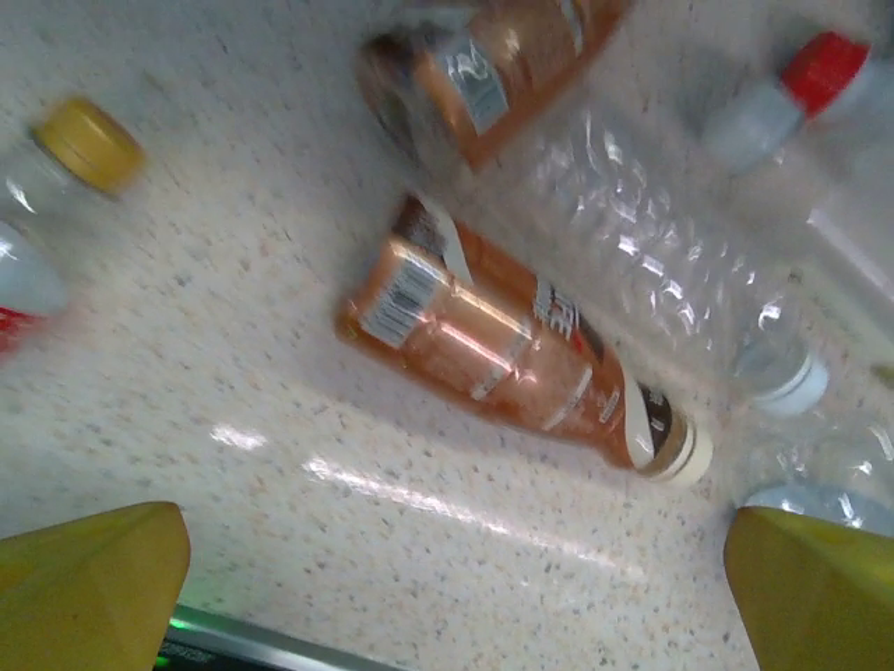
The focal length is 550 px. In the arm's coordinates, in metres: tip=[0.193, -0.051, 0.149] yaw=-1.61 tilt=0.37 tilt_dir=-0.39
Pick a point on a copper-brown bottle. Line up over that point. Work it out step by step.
Copper-brown bottle: at (517, 351)
Where the gripper would land: (412, 373)
Error right in the picture ~ 0.032 m
Error up in the picture ~ 0.017 m
Picture right, in the arm's axes = (cos(yaw), sin(yaw)) = (cos(-1.61), sin(-1.61)) = (-0.039, -0.999)
Picture up, in the arm's axes = (-sin(yaw), cos(yaw)) = (0.999, -0.039)
Move = error right * picture right + error up * picture up = 0.032 * (-0.039, -0.999) + 0.017 * (0.999, -0.039) = (0.016, -0.033) m
Target = tip + move = (0.193, -0.051) + (0.016, -0.033) = (0.209, -0.084) m
Distance to move = sqrt(0.016**2 + (-0.033)**2) = 0.037 m
Lined up to begin with (within 0.02 m)? 0.037 >= 0.02, so no
